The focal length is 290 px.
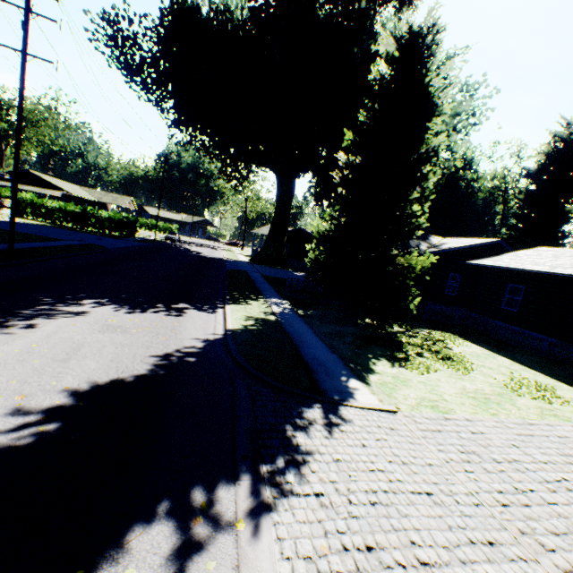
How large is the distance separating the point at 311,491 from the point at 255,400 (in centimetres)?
211

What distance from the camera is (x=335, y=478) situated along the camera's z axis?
395 cm

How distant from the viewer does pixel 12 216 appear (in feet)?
44.0

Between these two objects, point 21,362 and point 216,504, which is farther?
point 21,362

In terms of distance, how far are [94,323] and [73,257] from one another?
11.8m

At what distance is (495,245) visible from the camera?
873 inches

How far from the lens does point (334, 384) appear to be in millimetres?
6738

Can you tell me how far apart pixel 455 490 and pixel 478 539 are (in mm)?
782

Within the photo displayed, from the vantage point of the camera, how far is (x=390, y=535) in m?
3.25

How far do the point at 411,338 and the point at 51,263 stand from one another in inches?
689

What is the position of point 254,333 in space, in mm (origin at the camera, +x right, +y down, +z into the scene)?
(-1026, 1518, 9250)

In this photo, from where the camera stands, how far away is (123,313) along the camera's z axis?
8883mm

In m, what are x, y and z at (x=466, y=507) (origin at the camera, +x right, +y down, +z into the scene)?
(2.50, 3.06, 3.97)

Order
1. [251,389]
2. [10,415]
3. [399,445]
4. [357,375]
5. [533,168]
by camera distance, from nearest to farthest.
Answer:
1. [10,415]
2. [399,445]
3. [251,389]
4. [357,375]
5. [533,168]

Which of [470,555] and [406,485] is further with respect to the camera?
[406,485]

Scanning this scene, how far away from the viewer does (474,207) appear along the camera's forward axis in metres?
41.6

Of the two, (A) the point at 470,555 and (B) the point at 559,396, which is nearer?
(A) the point at 470,555

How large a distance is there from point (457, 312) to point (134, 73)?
36770 millimetres

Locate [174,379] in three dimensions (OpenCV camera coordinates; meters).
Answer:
(-2.24, 1.84, 5.70)

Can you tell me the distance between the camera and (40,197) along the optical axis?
46406mm

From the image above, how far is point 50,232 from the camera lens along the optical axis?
26531mm

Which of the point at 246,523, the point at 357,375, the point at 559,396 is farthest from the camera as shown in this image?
the point at 559,396

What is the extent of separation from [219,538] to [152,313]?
7728 mm
